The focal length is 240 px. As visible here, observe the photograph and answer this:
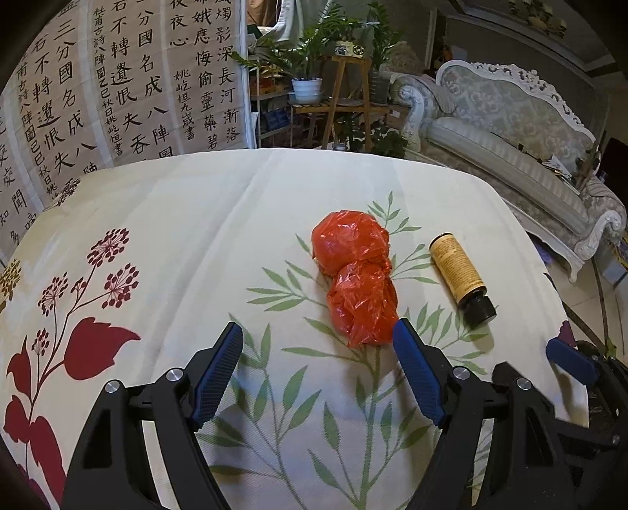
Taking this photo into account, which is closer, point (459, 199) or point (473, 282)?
point (473, 282)

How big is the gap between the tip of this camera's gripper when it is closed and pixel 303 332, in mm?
9

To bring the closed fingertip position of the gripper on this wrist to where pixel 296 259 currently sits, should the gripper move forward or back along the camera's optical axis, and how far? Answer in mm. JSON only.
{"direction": "forward", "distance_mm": 38}

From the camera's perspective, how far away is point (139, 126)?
0.58 metres

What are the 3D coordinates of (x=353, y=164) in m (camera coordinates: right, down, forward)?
(0.044, -0.120, 0.270)

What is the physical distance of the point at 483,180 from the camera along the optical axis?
118.5 cm

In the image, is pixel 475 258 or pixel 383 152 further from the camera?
pixel 383 152

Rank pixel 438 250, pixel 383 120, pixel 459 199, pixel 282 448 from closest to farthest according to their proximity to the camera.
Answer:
pixel 282 448, pixel 438 250, pixel 459 199, pixel 383 120

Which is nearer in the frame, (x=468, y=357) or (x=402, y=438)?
(x=402, y=438)

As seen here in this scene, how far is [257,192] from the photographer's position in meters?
0.22

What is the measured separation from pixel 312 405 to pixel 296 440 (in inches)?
0.81

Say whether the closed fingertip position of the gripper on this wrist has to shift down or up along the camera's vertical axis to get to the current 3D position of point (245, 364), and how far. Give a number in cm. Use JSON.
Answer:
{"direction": "down", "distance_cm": 1.9}

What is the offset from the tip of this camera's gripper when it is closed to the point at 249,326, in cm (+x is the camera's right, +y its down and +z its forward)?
(-3.9, 0.2, 0.2)

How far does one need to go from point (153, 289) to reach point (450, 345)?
0.669 feet

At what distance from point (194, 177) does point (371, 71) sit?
123.6 centimetres

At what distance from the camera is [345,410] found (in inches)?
4.07

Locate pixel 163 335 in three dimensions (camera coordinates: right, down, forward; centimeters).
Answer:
(-9.6, 4.5, 12.3)

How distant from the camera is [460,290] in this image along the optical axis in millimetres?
137

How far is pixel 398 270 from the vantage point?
0.543ft

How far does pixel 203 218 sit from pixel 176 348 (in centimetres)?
12.0

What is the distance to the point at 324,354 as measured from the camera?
124 mm

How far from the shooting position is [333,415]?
0.334 ft

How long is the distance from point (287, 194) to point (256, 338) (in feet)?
0.47

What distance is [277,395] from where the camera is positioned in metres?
0.11

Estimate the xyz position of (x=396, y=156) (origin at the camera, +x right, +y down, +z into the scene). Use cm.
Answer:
(48.5, -66.0, 132.8)

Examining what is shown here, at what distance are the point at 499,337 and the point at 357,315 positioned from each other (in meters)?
0.11

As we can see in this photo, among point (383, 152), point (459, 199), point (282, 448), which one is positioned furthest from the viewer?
point (383, 152)
